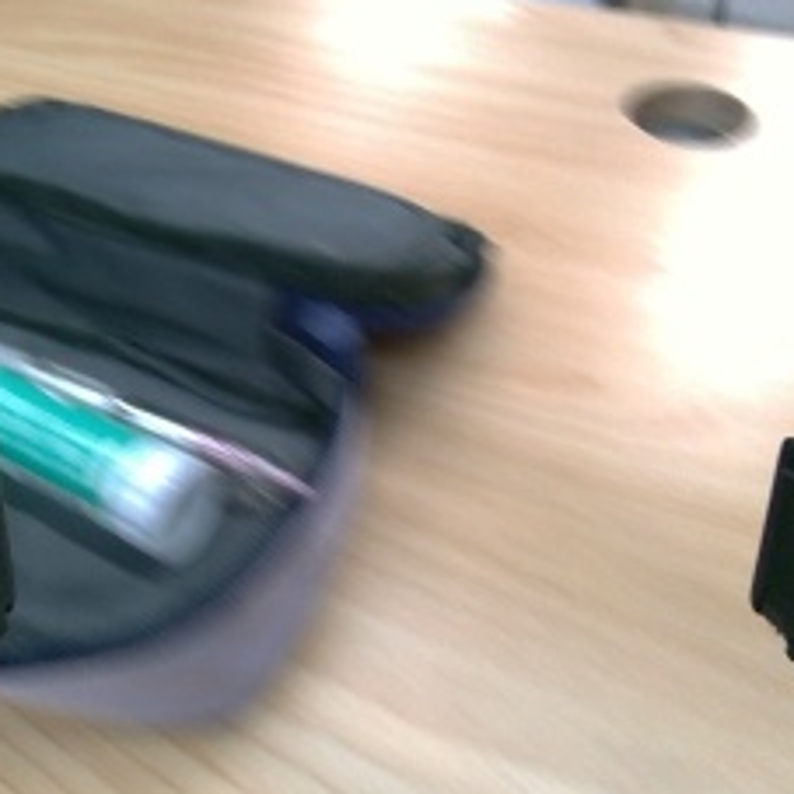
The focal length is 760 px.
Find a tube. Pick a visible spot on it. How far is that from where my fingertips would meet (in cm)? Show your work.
Where the fingertips would meet: at (377, 456), depth: about 11.2 cm
Tube: at (50, 445), depth: about 18.3 cm
Ahead = object depth - fingertip depth = 18.3 - 11.2 = 7.1 cm
Right of the fingertips: about -7.3 cm
Down from the fingertips: about 0.2 cm
Straight-line distance = sqrt(ahead^2 + right^2 + down^2) = sqrt(7.1^2 + (-7.3)^2 + 0.2^2) = 10.2 cm
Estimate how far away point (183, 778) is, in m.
0.163
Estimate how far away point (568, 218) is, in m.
0.274
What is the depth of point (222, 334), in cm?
21.3
